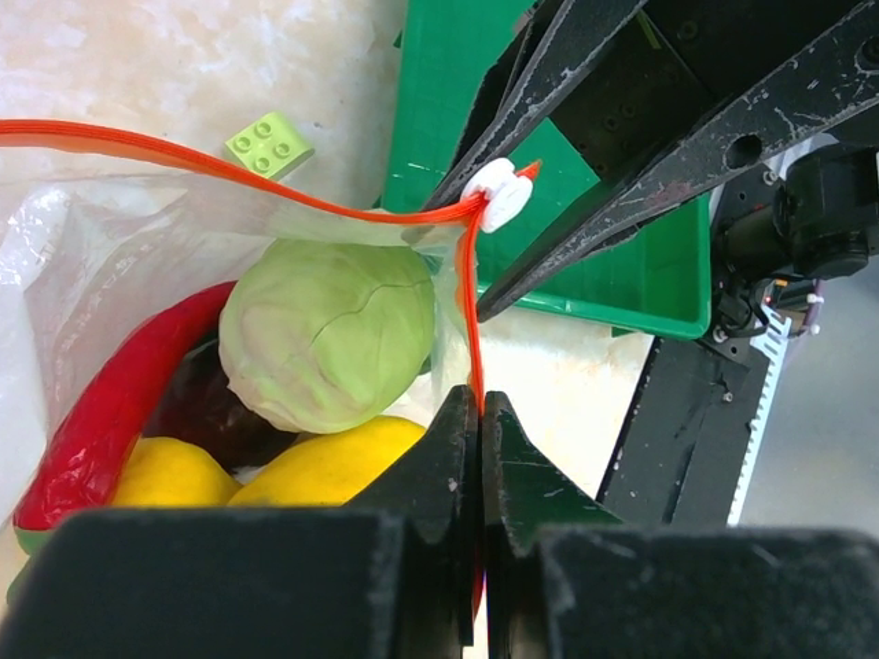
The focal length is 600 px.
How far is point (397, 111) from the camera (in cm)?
35.8
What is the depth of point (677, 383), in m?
0.484
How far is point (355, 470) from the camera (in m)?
0.237
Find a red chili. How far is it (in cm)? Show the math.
Pixel: (94, 438)
Edges: (90, 384), (147, 419)
Size in pixels = √((147 - 90)² + (419 - 384)²) = 67 px
True size ≈ 2.4 cm
Depth = focal length × true size / size in pixels = 600 × 2.4 / 67 = 21.5 cm
